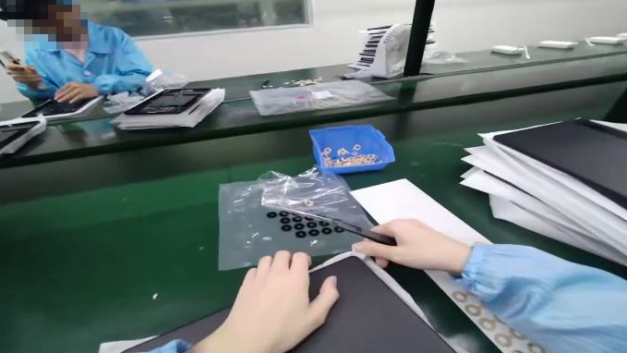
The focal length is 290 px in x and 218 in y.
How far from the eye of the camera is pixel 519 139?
0.396 m

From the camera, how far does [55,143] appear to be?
0.870m

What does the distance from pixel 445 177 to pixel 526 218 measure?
134mm

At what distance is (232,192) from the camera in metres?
0.450

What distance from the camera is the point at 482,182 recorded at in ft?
1.323

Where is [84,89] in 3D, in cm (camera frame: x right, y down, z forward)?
(-84.8, -42.8, 104.7)

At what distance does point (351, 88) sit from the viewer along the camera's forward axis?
96.5cm

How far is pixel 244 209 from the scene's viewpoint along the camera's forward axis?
0.411 metres

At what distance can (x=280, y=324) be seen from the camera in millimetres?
215

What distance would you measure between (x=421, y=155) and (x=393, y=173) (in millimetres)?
94

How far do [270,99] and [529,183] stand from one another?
0.761m

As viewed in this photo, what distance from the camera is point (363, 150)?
565 millimetres

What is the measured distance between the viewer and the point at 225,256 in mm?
335

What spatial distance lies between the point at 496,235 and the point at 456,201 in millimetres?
79

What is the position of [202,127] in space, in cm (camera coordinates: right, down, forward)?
(-30.2, -17.5, 77.6)

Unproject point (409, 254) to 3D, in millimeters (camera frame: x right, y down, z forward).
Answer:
(90, 98, 272)

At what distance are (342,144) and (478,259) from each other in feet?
1.249
